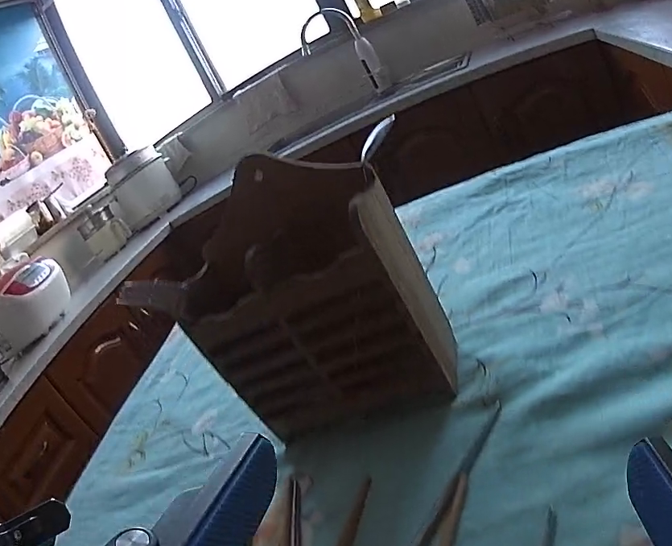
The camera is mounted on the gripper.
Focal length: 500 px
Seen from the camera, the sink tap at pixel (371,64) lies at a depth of 160.1 cm.
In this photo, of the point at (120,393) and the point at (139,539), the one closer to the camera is the point at (139,539).
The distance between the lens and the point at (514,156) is 123.5 cm.
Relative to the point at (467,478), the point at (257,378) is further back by 8.6 cm.
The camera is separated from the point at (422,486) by 25.4 cm.
